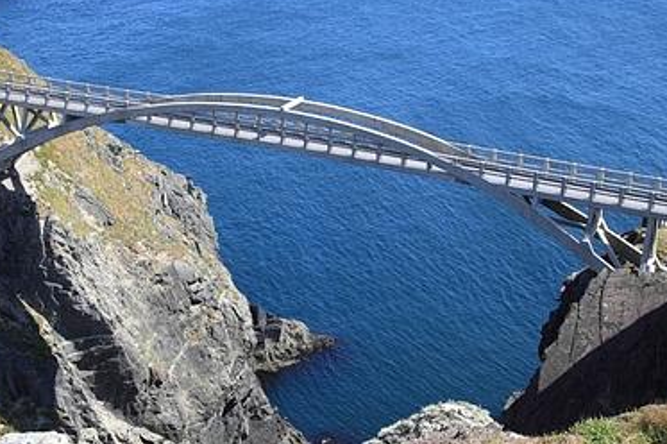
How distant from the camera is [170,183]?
6803 cm

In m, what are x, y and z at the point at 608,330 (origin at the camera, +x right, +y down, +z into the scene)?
(9.85, 3.86, 39.72)

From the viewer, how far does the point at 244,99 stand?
50.0m

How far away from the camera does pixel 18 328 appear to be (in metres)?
50.4

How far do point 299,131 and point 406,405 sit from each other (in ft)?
53.7

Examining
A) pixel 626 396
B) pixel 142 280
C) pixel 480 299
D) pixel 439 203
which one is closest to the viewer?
pixel 626 396

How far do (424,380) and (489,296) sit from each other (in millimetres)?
9832

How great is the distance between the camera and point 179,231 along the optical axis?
63.2 m

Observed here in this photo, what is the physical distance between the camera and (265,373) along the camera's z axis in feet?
203

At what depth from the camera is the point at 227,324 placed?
5887 centimetres

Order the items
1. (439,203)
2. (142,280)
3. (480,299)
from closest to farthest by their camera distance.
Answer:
(142,280), (480,299), (439,203)

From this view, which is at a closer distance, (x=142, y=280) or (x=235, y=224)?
(x=142, y=280)

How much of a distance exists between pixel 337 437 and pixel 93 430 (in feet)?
42.5

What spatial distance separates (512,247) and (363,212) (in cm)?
1108

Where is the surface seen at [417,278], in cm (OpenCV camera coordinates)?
(529, 354, 6926)

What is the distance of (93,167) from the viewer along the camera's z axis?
60.3 m

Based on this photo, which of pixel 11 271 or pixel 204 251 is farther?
pixel 204 251

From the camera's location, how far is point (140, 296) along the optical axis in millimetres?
54268

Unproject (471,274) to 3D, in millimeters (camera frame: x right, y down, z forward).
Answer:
(8691, 3319, 69578)

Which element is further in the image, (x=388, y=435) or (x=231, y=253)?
(x=231, y=253)

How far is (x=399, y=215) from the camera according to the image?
77.7m

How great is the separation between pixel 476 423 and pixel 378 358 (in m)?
11.9

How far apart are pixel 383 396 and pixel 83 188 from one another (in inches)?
761
